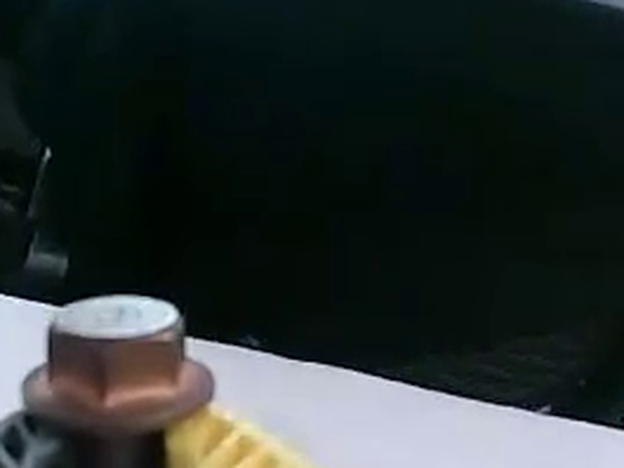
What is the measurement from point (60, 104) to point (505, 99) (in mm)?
260

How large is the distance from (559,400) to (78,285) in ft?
1.096

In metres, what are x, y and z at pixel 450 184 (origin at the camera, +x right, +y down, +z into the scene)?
(0.077, -0.028, 0.616)

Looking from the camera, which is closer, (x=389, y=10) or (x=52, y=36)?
(x=389, y=10)

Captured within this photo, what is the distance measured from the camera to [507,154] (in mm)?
604

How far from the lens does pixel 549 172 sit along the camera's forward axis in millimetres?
614

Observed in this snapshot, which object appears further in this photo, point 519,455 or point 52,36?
point 52,36

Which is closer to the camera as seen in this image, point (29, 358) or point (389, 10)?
point (29, 358)

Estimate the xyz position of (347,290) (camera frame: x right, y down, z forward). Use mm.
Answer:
(21, 35, 666)

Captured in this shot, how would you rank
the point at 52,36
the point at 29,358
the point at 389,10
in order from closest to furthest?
the point at 29,358 → the point at 389,10 → the point at 52,36

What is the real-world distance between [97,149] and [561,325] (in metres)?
0.314

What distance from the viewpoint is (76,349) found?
11.3 centimetres

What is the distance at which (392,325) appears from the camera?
2.245 ft

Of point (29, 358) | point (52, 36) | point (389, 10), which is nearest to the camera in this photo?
point (29, 358)

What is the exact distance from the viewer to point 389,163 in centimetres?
60.6

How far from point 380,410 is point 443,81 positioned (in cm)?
19.3

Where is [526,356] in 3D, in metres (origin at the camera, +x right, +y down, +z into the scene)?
(0.137, 0.079, 0.718)

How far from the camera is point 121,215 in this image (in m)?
0.639

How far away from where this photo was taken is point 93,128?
61.6cm

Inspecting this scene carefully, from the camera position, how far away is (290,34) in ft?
1.814

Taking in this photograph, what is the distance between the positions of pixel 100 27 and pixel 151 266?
15.8 centimetres

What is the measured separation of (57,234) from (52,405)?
593 millimetres

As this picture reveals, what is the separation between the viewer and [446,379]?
72.0 centimetres
